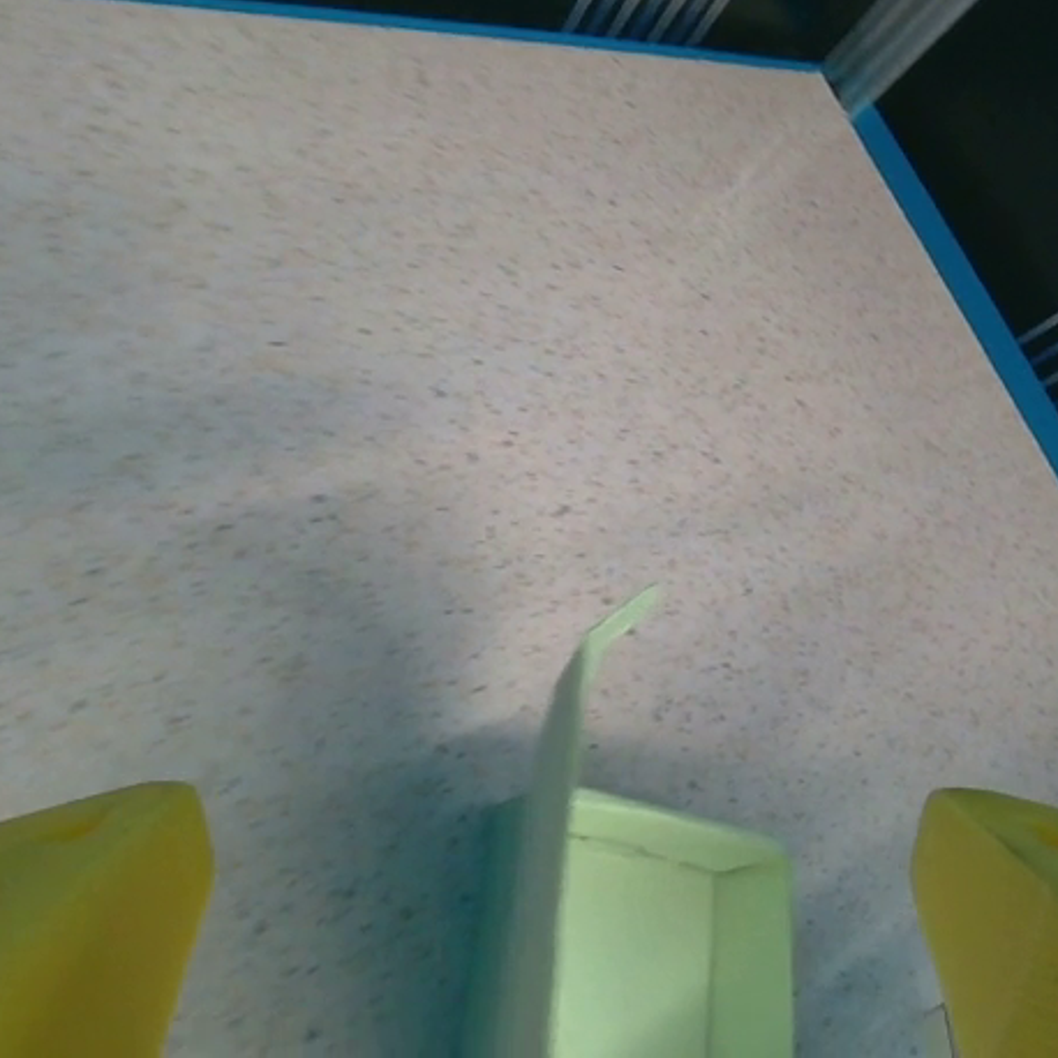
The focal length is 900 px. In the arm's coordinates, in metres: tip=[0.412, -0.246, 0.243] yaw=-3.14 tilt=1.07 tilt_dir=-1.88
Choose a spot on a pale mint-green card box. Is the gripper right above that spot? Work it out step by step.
Pale mint-green card box: at (636, 925)
Spot straight below the gripper: (196, 941)
Offset right in the picture ≈ 0.157 m
Offset up in the picture ≈ 0.012 m
Picture right, in the arm's axes = (cos(yaw), sin(yaw)) = (cos(-3.14), sin(-3.14)) = (-1.000, -0.002)
Picture up, in the arm's axes = (-sin(yaw), cos(yaw)) = (0.002, -1.000)
Move = offset right · picture right + offset up · picture up = 0.157 · (-1.000, -0.002) + 0.012 · (0.002, -1.000) = (-0.157, -0.012) m
New position = tip + move = (0.412, -0.246) + (-0.157, -0.012) = (0.255, -0.258) m
Length of the move = √((-0.157)² + (-0.012)²) = 0.157 m
Lined up (within 0.02 m)? 0.157 ≥ 0.02, so no
